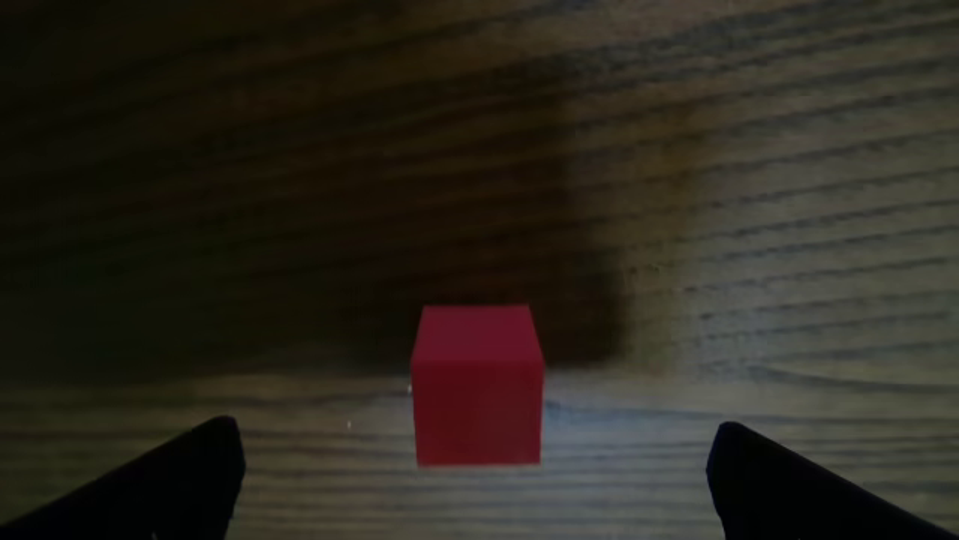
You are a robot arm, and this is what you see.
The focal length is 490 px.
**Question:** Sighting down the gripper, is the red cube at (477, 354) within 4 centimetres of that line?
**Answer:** yep

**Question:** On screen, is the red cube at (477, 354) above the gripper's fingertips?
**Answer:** yep

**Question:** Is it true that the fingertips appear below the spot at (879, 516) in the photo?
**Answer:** nope

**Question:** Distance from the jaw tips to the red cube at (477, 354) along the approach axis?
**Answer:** 8 millimetres

